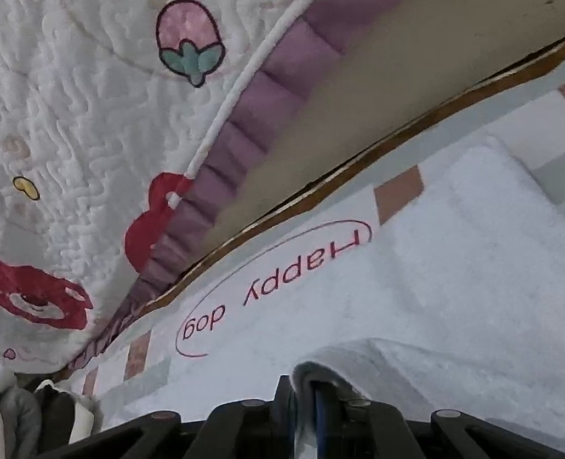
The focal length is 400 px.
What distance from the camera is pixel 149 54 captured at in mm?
320

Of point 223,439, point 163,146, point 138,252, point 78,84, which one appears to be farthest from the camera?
point 138,252

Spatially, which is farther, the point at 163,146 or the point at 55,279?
the point at 55,279

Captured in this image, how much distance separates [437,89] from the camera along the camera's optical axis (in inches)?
12.73

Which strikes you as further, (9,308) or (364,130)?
(9,308)

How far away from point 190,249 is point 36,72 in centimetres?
28.1

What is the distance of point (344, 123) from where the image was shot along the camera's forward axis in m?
0.359

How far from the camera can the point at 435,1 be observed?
0.263 metres

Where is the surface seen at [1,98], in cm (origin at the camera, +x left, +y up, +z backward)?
(29.6, 15.2, -34.5)

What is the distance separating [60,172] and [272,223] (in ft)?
0.823

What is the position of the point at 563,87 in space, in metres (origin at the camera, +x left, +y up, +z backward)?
(-0.212, 0.120, -0.249)

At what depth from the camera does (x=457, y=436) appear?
71mm

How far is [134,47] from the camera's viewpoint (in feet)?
1.031

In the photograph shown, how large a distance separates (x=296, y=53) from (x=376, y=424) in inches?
11.23

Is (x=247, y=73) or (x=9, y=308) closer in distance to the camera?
(x=247, y=73)

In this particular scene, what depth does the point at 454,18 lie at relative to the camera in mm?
272

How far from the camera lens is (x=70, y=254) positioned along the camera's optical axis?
52.2 cm

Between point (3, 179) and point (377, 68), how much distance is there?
442mm

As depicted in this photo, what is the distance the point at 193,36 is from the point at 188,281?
1.050 ft

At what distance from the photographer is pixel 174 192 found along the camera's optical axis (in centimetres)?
43.2

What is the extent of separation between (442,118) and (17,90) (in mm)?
411

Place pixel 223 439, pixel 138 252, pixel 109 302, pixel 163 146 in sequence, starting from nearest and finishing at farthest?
pixel 223 439 < pixel 163 146 < pixel 138 252 < pixel 109 302

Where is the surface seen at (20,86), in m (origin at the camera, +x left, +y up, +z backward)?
(0.264, 0.156, -0.336)
